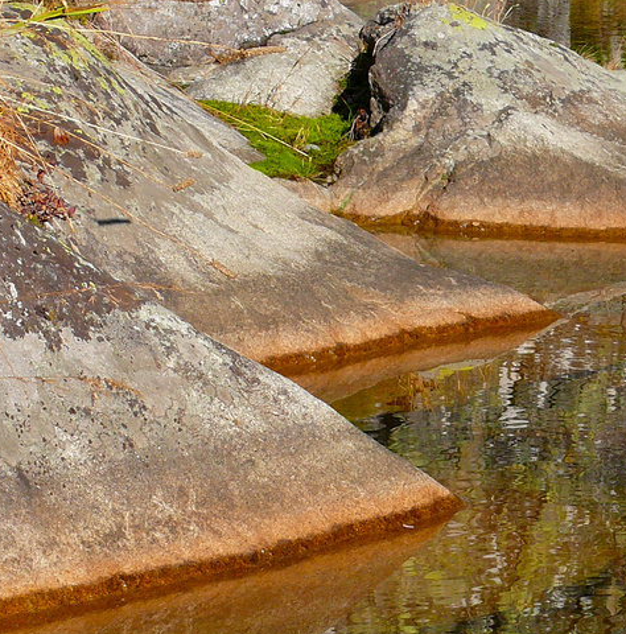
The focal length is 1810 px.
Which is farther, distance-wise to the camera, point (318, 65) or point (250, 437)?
point (318, 65)

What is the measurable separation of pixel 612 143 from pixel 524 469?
314 cm

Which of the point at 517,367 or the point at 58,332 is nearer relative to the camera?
the point at 58,332

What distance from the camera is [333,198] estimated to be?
8322mm

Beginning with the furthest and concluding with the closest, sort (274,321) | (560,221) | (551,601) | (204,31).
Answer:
(204,31) > (560,221) > (274,321) > (551,601)

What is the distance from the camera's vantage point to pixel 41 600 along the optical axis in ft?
15.8

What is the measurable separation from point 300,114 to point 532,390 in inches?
122

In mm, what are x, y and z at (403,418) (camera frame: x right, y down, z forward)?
(311, 347, 6217)

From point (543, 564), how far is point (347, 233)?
7.37 ft

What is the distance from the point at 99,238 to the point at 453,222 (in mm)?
2489

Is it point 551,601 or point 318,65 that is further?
point 318,65

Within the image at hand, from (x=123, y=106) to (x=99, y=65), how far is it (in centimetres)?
22

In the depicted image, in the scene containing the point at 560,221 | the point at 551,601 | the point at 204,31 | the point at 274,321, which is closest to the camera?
the point at 551,601

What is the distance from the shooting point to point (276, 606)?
4.92 metres

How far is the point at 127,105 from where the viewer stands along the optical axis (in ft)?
22.6

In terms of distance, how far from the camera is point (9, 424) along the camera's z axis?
493cm

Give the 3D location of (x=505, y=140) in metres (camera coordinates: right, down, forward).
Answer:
(0.89, -0.81, 8.33)

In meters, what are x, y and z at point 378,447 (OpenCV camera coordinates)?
(0.20, 0.40, 5.52)

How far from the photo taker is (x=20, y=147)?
6.06m

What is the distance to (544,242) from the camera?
26.6 ft

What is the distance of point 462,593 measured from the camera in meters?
4.97

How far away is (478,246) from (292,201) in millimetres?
1315

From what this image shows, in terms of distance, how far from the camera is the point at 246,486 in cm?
518
